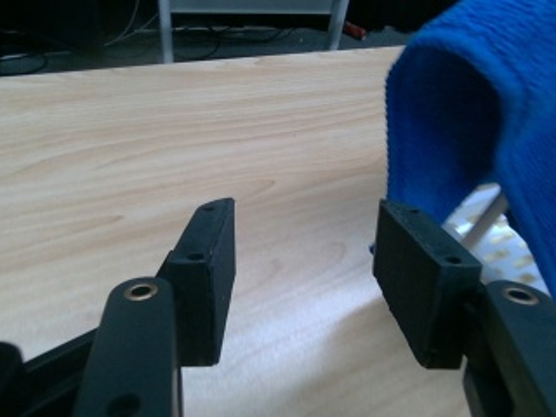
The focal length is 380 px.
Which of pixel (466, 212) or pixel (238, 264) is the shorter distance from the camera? pixel (238, 264)
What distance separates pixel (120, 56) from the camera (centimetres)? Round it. 161
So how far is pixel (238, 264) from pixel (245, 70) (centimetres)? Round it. 22
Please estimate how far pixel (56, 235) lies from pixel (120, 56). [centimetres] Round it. 166
